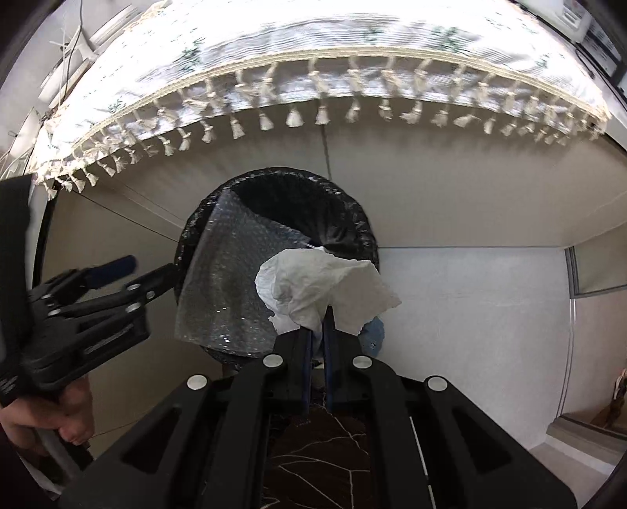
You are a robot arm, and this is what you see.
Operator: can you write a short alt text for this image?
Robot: wrist-camera view of a black gripper holding something white and crumpled above a lined bin.
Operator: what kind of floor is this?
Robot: pale, smooth tiles
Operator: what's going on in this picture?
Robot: a black gripper is holding a crumpled white tissue over a bin lined with a black bag, with some bubble wrap draped in it and a tasselled cloth nearby.
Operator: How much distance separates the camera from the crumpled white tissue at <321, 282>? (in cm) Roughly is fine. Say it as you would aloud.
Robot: eleven centimetres
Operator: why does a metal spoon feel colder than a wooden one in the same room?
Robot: metal conducts heat away from your hand faster than wood does.
